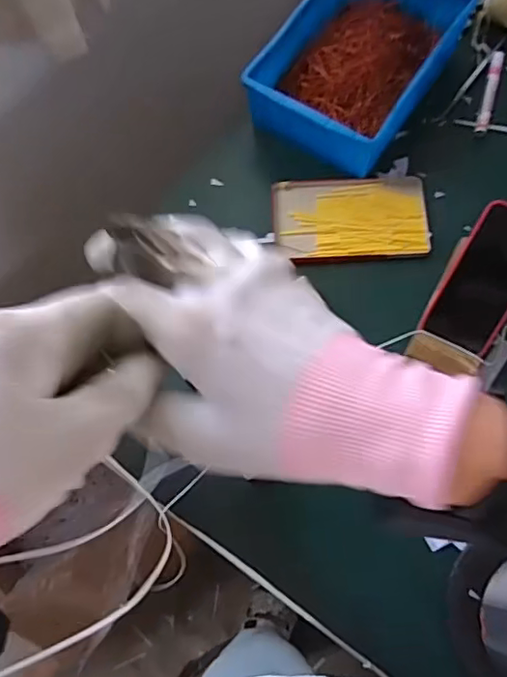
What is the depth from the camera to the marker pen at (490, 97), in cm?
79.2
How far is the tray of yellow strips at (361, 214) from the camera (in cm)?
75.6
